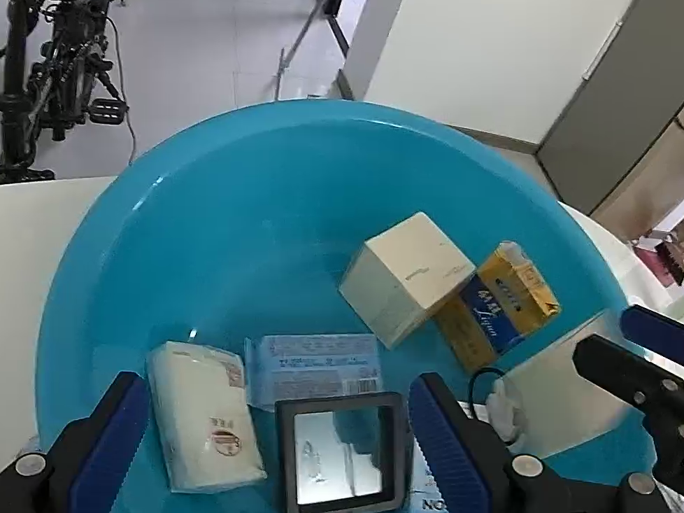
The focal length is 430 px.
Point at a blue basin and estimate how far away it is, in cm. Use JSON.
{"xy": [251, 211], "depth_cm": 26.2}
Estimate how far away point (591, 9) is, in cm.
107.7
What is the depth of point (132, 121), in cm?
140.3
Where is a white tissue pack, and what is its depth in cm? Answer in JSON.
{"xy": [205, 434], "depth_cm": 19.0}
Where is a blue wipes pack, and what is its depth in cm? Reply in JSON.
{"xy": [315, 368], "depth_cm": 23.8}
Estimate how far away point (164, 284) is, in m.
0.220
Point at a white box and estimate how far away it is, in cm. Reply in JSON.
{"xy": [406, 277], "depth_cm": 24.5}
